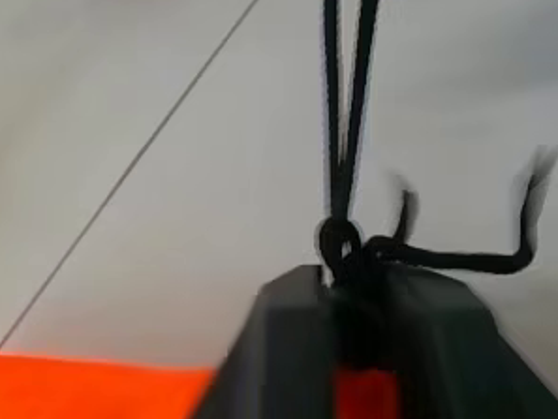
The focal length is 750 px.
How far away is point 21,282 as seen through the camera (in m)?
0.25

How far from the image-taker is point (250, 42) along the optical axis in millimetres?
267

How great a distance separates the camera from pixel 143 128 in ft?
0.89

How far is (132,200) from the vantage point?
0.795 ft

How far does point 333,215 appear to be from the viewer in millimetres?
106

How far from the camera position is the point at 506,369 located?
0.07 metres

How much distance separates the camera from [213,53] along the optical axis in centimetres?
27.9
